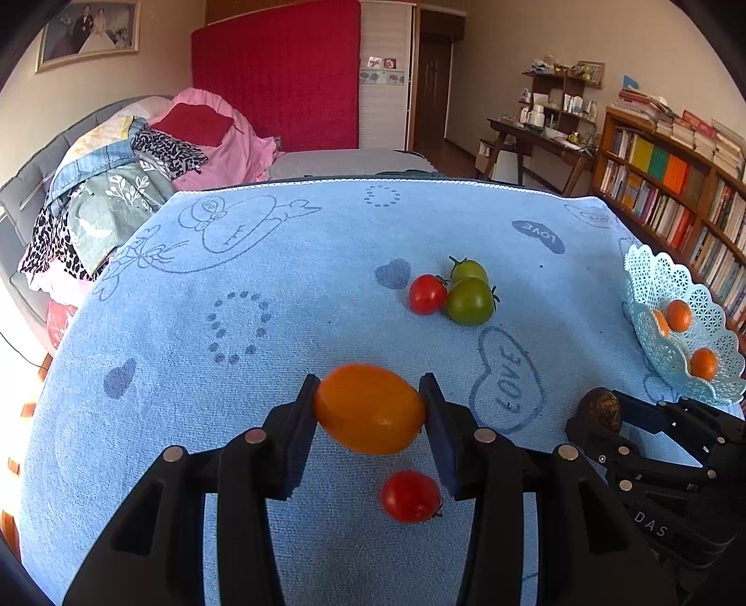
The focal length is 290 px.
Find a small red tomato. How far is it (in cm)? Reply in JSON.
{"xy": [410, 495], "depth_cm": 10.4}
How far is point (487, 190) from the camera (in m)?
0.41
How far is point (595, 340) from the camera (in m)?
0.19
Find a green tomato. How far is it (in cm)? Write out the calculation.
Pixel: (470, 304)
Edges: (458, 323), (484, 281)
Size in the image = sqrt((484 - 458)**2 + (323 - 281)**2) = 49 px
Real size ~ 3.4 cm
Distance = focal length * real size / size in the image = 290 * 3.4 / 49 = 20.1 cm
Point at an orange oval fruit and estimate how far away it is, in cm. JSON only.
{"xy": [366, 407], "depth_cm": 9.7}
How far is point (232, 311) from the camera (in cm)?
19.6
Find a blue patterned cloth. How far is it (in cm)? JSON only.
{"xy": [242, 291], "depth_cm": 21.1}
